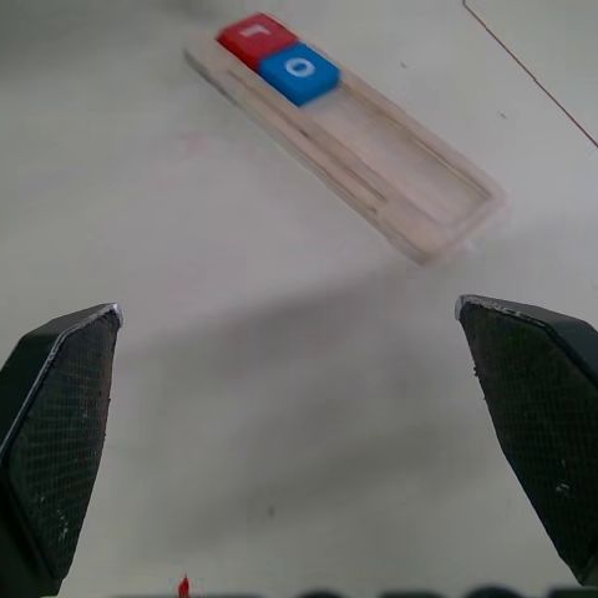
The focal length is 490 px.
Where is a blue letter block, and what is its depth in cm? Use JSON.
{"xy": [300, 74], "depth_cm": 24.3}
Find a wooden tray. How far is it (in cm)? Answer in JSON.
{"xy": [425, 196], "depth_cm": 22.0}
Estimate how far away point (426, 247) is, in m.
0.205
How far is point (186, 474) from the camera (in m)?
0.148
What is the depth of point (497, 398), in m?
0.089
